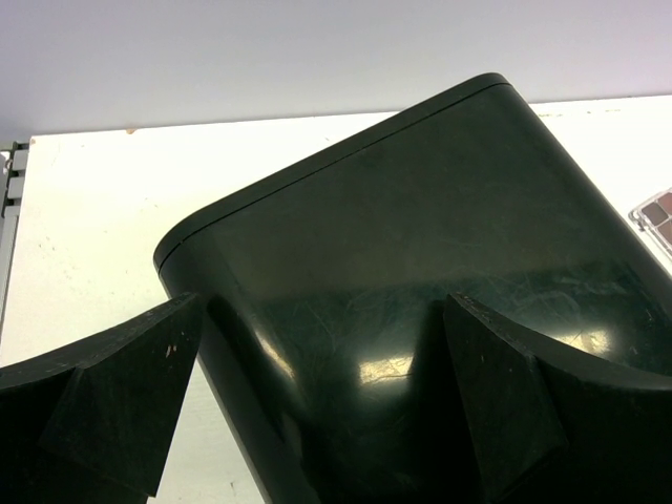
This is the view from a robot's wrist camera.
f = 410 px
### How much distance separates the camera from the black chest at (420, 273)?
About 6.1 inches.

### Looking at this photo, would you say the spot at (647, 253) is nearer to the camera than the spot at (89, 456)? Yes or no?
No.

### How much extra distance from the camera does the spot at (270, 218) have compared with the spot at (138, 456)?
About 2.3 inches.

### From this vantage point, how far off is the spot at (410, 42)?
About 12.6 inches.

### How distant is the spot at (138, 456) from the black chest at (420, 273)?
About 4.2 inches.

